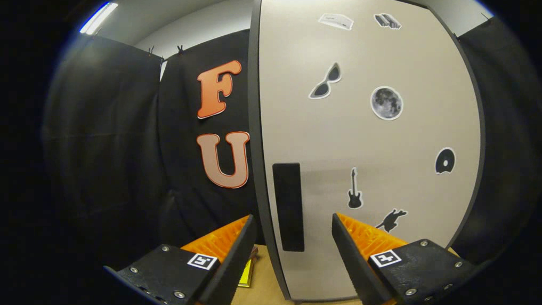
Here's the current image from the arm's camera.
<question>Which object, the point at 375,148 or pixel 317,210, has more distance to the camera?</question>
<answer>pixel 317,210</answer>
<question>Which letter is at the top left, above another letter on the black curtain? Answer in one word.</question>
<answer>F</answer>
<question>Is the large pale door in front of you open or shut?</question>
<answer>The large pale door looks shut.</answer>
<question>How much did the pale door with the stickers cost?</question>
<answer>I can't tell from the photo how much the door cost.</answer>
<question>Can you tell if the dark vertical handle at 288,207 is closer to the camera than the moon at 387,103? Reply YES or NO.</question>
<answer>NO</answer>
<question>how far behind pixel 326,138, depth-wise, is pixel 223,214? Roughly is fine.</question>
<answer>77 cm</answer>
